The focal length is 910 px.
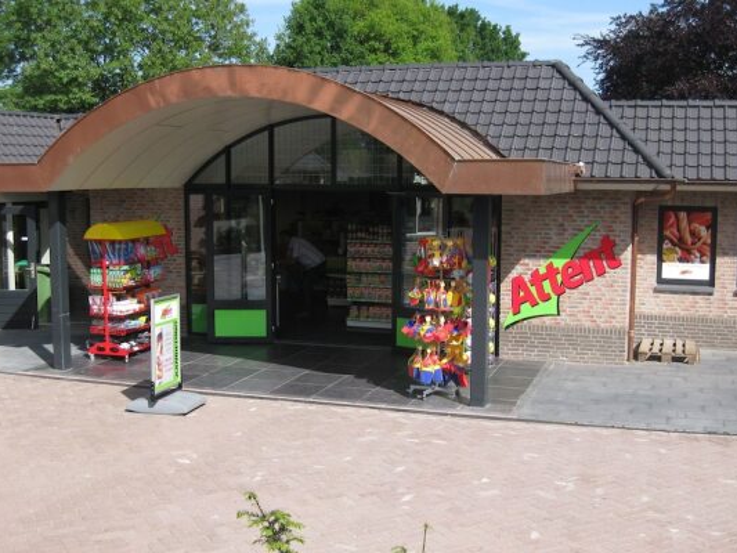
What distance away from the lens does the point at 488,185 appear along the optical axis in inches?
390

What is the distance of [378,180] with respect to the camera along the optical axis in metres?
13.9

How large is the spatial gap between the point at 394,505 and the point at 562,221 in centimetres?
672

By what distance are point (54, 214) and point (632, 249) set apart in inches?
328

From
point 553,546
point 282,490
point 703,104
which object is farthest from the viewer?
point 703,104

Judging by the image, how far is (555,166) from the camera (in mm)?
10705

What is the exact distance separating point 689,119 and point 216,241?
770 centimetres

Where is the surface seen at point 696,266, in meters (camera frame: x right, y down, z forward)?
(4.99, -0.16, 13.68)

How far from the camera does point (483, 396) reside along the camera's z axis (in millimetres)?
10953

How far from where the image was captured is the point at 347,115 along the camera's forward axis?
33.8 feet

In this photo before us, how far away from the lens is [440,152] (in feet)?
32.5

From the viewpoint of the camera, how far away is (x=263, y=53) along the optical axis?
128ft

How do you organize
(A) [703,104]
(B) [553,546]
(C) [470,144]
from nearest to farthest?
1. (B) [553,546]
2. (C) [470,144]
3. (A) [703,104]

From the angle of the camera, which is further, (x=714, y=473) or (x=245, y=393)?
(x=245, y=393)

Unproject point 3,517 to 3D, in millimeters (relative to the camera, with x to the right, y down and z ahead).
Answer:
(-3142, 2078, 7886)

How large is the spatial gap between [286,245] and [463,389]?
823cm

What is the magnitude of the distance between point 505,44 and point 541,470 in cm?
5685

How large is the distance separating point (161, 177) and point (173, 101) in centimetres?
343

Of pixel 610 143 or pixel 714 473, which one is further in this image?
pixel 610 143

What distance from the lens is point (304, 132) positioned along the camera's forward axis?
14162 mm

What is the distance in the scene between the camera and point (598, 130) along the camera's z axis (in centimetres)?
1344

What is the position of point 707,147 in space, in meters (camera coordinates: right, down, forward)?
(5.05, -1.93, 13.39)

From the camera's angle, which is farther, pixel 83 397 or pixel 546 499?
pixel 83 397
